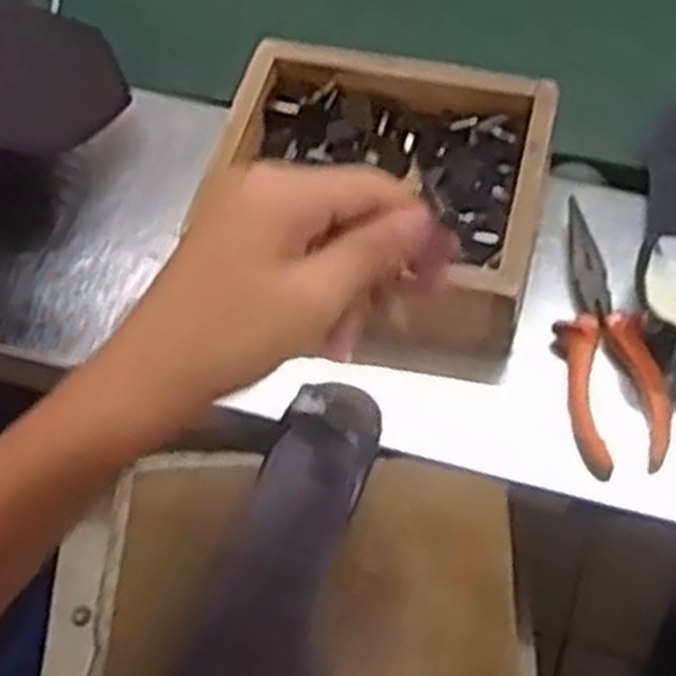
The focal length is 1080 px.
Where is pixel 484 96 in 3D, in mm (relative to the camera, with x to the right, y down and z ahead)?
(85, -141, 613)

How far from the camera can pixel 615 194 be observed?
2.058 ft

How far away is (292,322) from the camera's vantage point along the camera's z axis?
0.389 meters

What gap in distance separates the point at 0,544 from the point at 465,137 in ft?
1.151

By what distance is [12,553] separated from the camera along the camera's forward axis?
0.409m

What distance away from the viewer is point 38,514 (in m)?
0.402

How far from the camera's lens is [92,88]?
0.646 meters

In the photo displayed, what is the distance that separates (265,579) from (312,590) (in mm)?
22

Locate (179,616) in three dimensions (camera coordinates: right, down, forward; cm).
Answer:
(-7.0, 12.4, 50.3)

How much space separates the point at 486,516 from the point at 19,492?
23.0 centimetres

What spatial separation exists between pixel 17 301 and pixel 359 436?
0.233 meters

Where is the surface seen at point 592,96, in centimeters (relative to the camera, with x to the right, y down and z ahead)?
(18.5, -17.6, 76.3)

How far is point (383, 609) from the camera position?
49.7cm

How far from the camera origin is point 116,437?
0.385 metres

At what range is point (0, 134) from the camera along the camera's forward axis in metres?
0.597

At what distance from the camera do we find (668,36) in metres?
0.740
